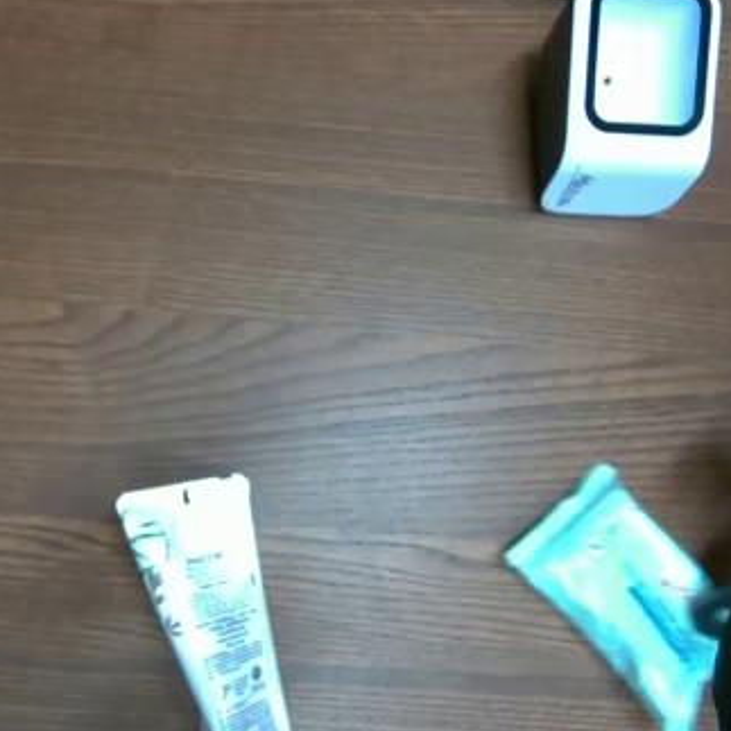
gripper tip distance to the tube at (188, 517) - 302 millimeters
the teal packet distance from fingertips - 369 millimeters
